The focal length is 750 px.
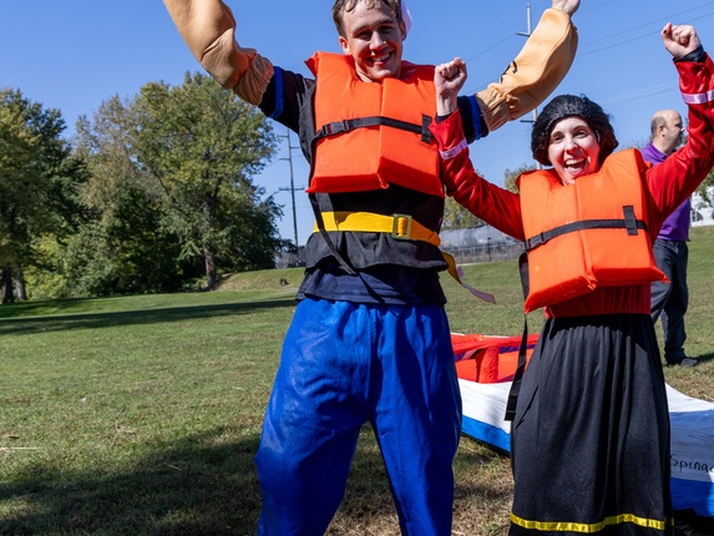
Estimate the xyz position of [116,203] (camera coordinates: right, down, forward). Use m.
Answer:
(-14.45, -3.89, 47.82)

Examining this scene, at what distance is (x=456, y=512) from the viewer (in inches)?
155

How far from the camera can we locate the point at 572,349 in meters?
2.61

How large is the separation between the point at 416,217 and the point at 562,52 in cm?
95

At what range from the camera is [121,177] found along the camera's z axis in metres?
48.5

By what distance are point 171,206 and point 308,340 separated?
4823 centimetres

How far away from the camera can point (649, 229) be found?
2.56 metres

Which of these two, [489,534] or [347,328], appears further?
[489,534]

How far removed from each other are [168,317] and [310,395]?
1893 cm

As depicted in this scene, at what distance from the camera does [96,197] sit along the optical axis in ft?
157

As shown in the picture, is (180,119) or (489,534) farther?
(180,119)

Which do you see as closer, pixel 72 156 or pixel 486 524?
pixel 486 524

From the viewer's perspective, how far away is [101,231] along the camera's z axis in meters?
47.9

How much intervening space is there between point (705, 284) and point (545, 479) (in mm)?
17655

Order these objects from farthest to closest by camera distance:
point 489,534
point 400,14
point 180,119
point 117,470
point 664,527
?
point 180,119, point 117,470, point 489,534, point 400,14, point 664,527

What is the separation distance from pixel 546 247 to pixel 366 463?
257 centimetres

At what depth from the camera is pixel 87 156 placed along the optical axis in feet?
163

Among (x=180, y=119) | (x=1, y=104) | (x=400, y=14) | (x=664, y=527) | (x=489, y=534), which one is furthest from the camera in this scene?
(x=180, y=119)

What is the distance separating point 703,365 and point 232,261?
151 feet

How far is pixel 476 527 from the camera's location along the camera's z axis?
3.73m

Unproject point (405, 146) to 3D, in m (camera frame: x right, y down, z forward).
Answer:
(0.18, -0.43, 2.64)

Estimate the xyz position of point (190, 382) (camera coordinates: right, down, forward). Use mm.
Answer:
(-1811, 1260, 8498)

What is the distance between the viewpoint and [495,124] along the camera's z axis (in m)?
2.96
